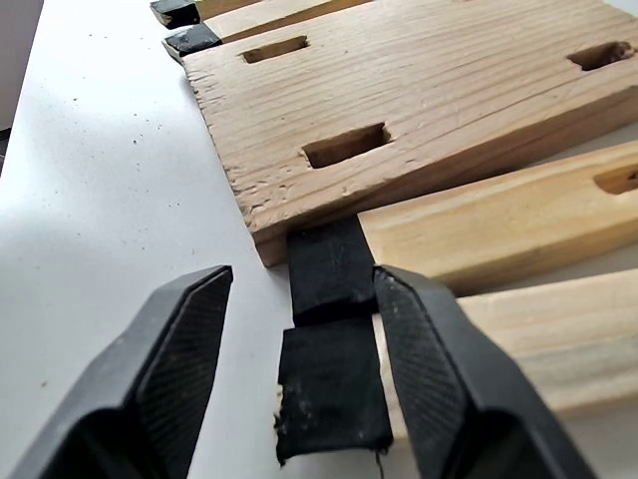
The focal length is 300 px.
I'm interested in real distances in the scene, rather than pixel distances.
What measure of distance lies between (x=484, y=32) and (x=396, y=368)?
0.572ft

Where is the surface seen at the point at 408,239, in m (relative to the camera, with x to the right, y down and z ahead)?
(0.032, -0.006, 0.103)

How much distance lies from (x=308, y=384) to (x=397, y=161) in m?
0.085

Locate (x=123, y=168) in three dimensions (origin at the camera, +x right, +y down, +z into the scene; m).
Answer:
(-0.099, -0.046, 0.159)

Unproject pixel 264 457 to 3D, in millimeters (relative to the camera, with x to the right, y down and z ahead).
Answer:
(-14, 58, 87)

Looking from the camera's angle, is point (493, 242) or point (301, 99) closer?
point (493, 242)

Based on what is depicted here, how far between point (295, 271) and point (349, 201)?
3.3 cm

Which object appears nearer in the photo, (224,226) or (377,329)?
(377,329)

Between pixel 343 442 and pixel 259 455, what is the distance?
2.7 centimetres

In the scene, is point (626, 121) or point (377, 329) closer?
point (377, 329)

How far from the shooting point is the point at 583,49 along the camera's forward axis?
0.139m

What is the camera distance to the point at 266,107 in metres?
0.141

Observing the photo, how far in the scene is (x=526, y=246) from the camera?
0.096m

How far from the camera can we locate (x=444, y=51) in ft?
0.488

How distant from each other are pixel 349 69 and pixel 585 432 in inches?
6.56

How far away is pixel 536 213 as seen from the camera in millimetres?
102

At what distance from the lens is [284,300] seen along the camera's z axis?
114mm

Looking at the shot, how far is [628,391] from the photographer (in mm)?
79

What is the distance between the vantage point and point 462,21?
0.532ft

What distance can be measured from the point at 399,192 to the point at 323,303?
0.176 ft

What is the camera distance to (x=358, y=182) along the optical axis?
11.2 cm

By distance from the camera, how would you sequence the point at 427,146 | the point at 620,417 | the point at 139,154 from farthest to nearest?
the point at 139,154 → the point at 427,146 → the point at 620,417

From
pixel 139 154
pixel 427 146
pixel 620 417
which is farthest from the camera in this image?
pixel 139 154
